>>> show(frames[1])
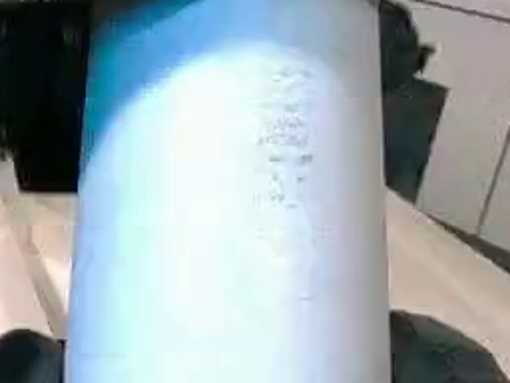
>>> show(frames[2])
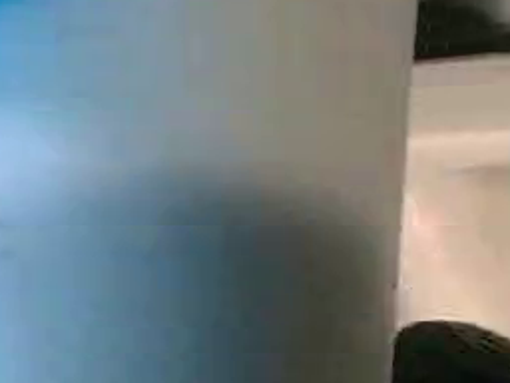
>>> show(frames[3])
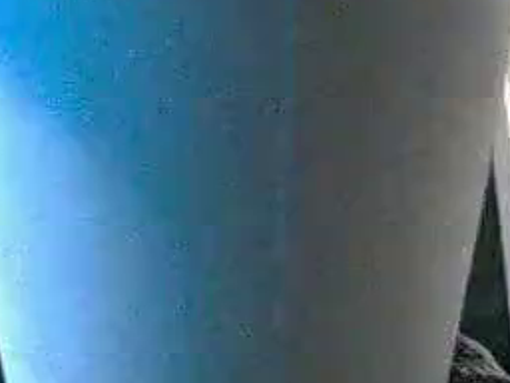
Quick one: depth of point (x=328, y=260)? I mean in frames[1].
9.5 cm, roughly.
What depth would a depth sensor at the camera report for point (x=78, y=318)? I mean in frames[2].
Around 5.9 cm.
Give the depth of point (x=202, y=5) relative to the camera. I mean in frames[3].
About 4.8 cm.
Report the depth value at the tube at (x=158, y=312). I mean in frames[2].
6.0 cm, roughly.
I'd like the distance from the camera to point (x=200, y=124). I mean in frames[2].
Somewhere near 5.9 cm.
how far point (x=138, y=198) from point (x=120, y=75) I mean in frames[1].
Straight line: 1.8 cm.
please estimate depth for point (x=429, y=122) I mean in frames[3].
Depth: 5.6 cm.
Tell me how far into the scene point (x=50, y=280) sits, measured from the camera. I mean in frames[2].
Point (x=50, y=280) sits about 5.9 cm away.
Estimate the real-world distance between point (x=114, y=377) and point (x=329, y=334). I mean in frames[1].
My estimate is 2.5 cm.
